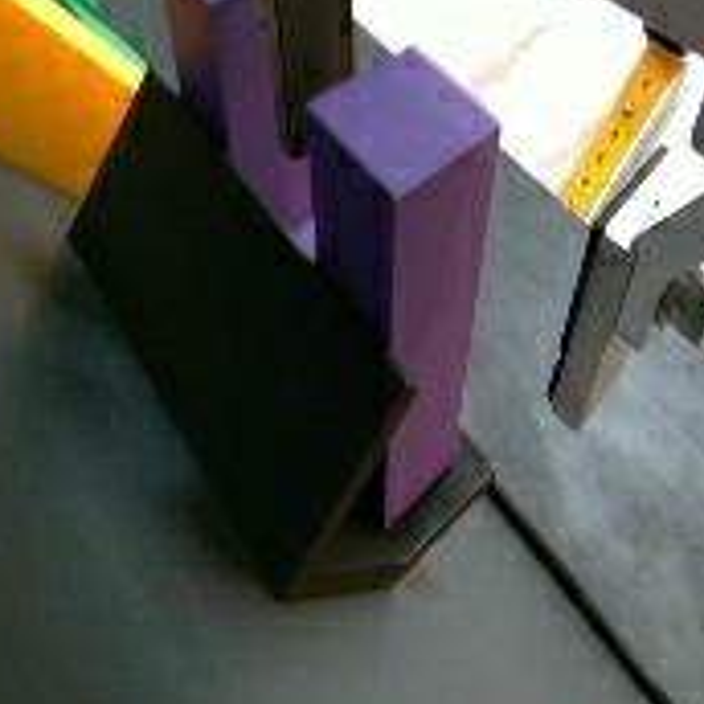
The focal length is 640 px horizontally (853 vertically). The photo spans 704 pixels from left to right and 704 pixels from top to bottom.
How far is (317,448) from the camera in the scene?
0.148 meters

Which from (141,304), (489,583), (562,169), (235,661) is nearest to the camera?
(235,661)

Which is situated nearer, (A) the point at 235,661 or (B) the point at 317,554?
(A) the point at 235,661

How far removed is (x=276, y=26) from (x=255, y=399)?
0.065 m

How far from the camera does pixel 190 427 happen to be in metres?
0.170

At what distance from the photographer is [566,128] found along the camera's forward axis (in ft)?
1.978

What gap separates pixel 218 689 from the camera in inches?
4.53

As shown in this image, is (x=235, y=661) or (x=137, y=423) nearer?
(x=235, y=661)

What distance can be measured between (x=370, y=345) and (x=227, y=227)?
0.052 meters

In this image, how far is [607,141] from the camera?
0.540 metres

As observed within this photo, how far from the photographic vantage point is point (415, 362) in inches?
6.23

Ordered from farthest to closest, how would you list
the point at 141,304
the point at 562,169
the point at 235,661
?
the point at 562,169 → the point at 141,304 → the point at 235,661

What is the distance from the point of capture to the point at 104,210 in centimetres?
20.1

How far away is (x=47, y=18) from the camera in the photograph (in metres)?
0.205

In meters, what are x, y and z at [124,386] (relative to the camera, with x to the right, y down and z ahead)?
(-0.058, 0.007, 0.168)

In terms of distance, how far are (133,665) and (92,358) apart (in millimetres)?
78

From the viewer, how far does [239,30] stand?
0.167 meters

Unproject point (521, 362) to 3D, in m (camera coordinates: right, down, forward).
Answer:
(0.110, 0.005, 0.410)

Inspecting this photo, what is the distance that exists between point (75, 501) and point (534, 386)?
32.3cm

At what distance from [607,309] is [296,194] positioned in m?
0.123

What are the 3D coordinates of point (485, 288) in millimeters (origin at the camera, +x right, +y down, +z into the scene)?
(93, -33, 444)

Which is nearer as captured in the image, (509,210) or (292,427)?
(292,427)

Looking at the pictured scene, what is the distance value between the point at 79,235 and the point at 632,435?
0.319 metres
